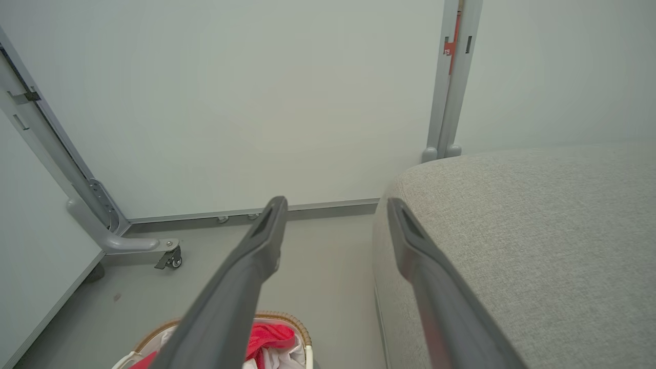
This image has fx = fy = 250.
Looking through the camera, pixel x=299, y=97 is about 0.606 m away.
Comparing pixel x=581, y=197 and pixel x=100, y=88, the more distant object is pixel x=100, y=88.
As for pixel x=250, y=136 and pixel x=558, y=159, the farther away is pixel x=250, y=136.
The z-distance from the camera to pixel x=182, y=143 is 0.661 m.
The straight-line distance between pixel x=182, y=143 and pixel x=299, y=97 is 0.337 m.
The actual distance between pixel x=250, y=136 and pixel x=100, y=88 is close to 0.363 m.
